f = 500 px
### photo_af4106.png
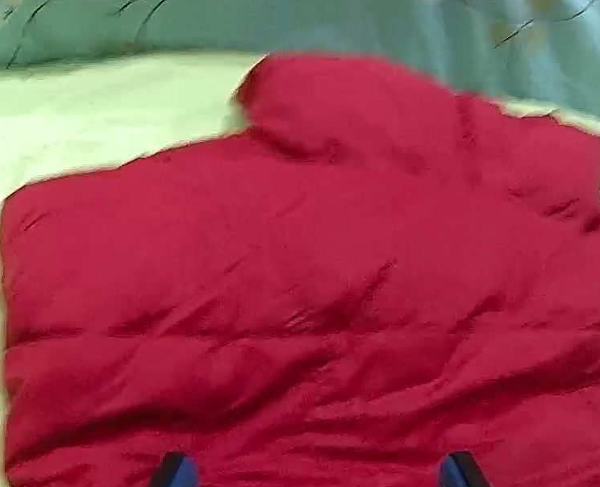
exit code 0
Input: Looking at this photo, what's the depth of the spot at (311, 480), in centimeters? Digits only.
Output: 12.7
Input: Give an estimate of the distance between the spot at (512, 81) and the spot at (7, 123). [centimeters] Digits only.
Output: 40.4
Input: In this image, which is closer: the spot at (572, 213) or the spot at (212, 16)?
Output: spot at (572, 213)
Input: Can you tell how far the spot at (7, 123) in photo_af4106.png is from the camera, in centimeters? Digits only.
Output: 28.2
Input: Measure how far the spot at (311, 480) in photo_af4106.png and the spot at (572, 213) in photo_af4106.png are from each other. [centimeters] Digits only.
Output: 22.4
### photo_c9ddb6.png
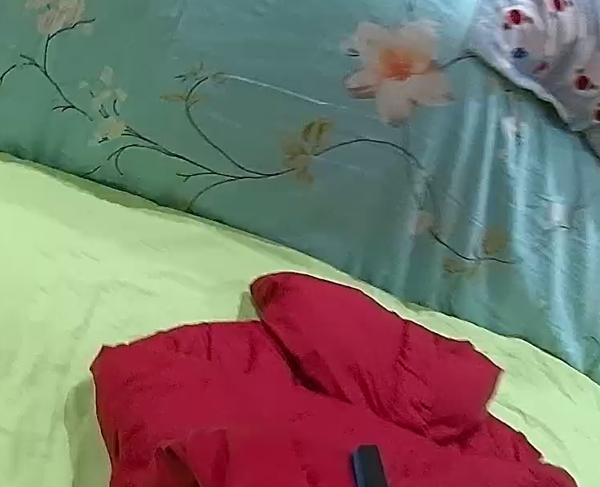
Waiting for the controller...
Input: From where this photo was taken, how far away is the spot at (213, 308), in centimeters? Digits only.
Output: 40.9
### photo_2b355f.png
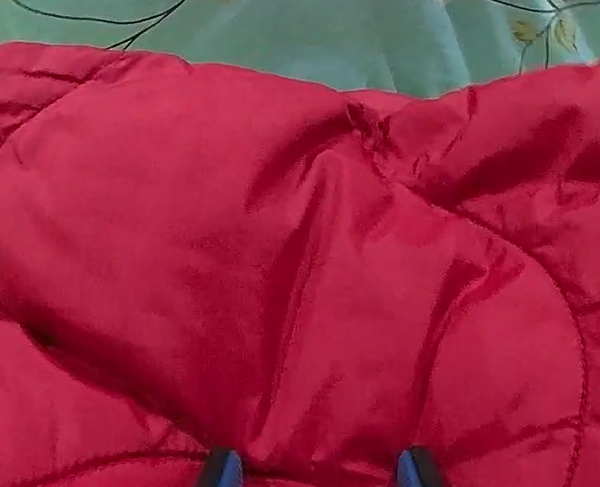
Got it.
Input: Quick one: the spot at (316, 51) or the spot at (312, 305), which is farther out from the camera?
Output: spot at (316, 51)
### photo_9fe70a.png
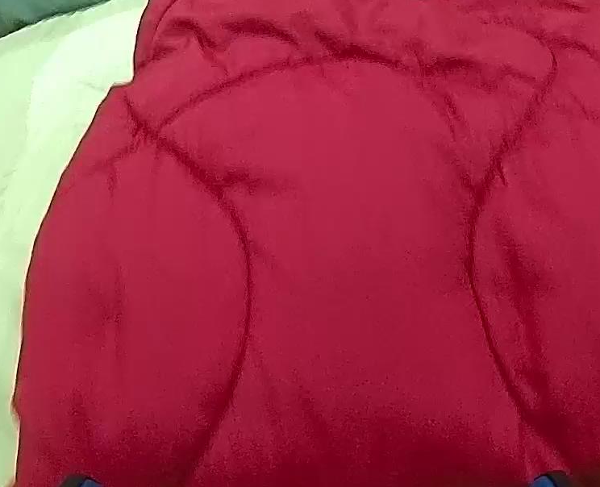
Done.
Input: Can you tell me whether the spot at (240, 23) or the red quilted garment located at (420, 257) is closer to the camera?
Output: red quilted garment located at (420, 257)
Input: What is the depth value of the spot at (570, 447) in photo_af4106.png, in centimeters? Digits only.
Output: 13.5
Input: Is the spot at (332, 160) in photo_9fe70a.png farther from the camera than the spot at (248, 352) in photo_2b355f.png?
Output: Yes
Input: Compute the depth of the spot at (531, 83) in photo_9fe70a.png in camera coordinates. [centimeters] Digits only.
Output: 16.7
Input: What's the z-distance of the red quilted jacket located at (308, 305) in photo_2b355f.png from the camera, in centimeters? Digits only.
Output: 12.1
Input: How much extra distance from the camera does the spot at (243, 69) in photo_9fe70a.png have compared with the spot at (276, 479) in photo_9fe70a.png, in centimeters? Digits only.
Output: 7.7
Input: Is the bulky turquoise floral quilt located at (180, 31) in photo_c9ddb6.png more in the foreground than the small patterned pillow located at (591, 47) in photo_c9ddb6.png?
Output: Yes
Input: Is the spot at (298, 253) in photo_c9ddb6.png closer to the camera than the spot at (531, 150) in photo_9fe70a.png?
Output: No
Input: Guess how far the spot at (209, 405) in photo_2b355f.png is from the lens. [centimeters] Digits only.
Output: 11.5
